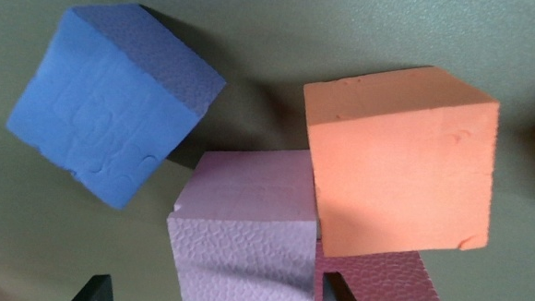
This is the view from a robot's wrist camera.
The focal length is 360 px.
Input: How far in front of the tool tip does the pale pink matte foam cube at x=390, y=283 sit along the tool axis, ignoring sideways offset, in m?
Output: 0.012m from the fingertips.
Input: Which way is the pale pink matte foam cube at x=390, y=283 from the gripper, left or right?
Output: Hmm, right.
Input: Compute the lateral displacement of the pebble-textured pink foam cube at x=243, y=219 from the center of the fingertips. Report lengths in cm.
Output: Should be 1.1cm to the right.
